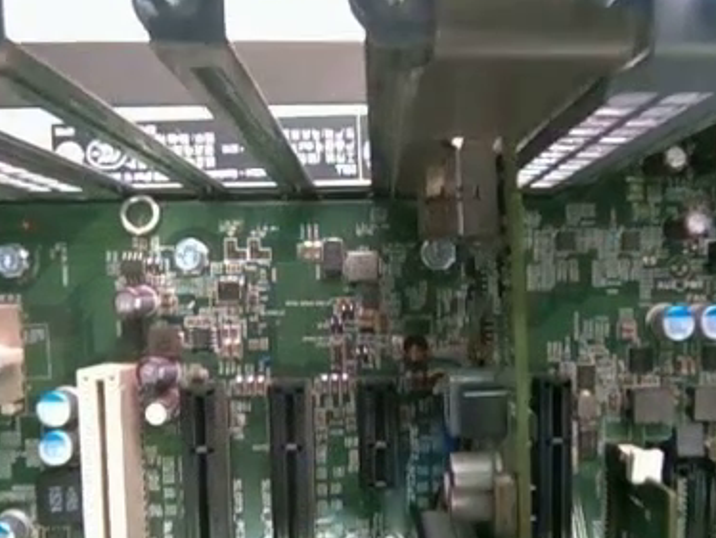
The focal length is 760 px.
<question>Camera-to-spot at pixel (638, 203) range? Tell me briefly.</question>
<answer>Maybe 7.1 inches.</answer>
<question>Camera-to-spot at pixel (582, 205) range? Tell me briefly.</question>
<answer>Maybe 7.1 inches.</answer>
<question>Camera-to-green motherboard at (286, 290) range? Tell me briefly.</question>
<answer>Maybe 7.1 inches.</answer>
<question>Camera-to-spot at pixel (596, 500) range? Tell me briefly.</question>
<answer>Maybe 7.0 inches.</answer>
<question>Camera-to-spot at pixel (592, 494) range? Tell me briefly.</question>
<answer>Maybe 7.0 inches.</answer>
